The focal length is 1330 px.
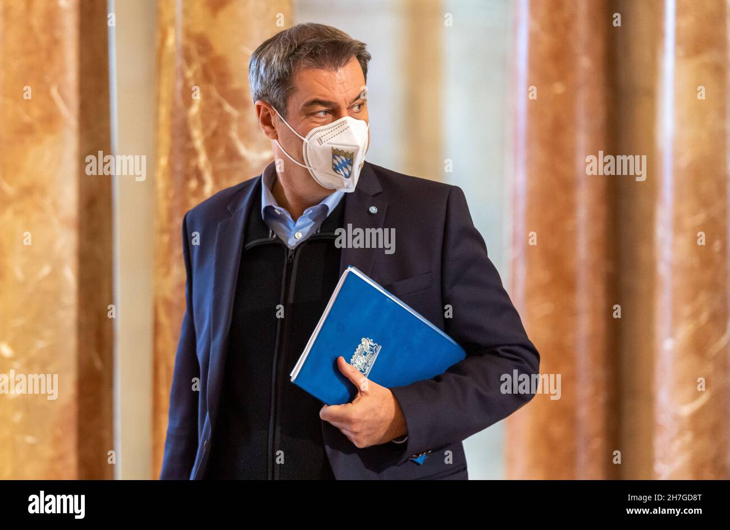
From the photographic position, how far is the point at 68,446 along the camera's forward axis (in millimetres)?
4176

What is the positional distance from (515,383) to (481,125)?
195 centimetres

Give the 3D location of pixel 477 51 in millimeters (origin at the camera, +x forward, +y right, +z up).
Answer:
(4348, 367, 699)

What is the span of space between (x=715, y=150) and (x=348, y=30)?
49.8 inches

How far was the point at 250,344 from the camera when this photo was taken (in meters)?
2.64

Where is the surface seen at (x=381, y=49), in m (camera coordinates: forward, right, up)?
(4.38, 0.05, 0.71)

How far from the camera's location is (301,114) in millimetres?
2842

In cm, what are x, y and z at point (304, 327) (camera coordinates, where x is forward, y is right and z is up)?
(259, -12, -12)

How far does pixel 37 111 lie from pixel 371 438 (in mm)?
2239

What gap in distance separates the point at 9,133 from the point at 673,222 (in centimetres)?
204

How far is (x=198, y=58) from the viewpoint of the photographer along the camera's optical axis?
13.5 ft

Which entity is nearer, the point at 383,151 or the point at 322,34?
the point at 322,34

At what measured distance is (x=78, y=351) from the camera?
166 inches

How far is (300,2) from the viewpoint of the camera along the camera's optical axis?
14.5ft

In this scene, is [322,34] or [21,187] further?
[21,187]

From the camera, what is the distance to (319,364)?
2307mm

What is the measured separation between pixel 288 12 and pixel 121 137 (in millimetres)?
693

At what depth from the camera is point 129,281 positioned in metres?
4.39

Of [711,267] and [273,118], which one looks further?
[711,267]

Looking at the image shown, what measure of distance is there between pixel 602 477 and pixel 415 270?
68.6 inches

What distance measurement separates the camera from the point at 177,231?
4148mm
